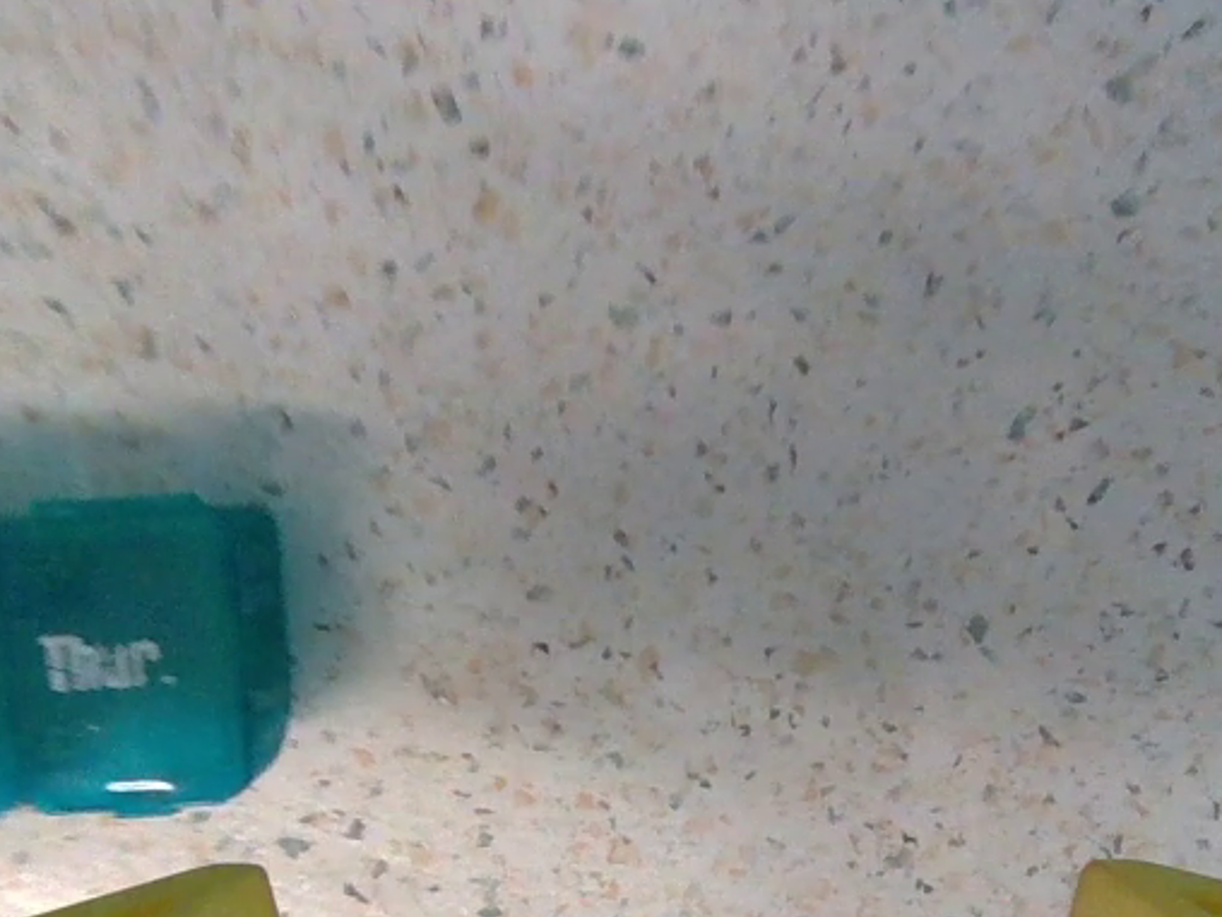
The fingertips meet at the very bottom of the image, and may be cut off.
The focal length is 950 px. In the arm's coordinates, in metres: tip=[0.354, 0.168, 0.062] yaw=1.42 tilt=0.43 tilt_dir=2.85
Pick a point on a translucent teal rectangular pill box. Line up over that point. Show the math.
Translucent teal rectangular pill box: at (90, 660)
Where the gripper would land: (649, 773)
Offset right in the picture: about -0.072 m
Offset up in the picture: about 0.021 m
Picture right, in the arm's axes = (cos(yaw), sin(yaw)) = (cos(1.42), sin(1.42)) = (0.150, 0.989)
Picture up, in the arm's axes = (-sin(yaw), cos(yaw)) = (-0.989, 0.150)
Move = offset right * picture right + offset up * picture up = -0.072 * (0.150, 0.989) + 0.021 * (-0.989, 0.150) = (-0.032, -0.068) m
Target = tip + move = (0.354, 0.168) + (-0.032, -0.068) = (0.322, 0.100) m
Distance to move = sqrt((-0.032)^2 + (-0.068)^2) = 0.075 m
Lined up before the move (within 0.02 m)? 0.075 >= 0.02, so no
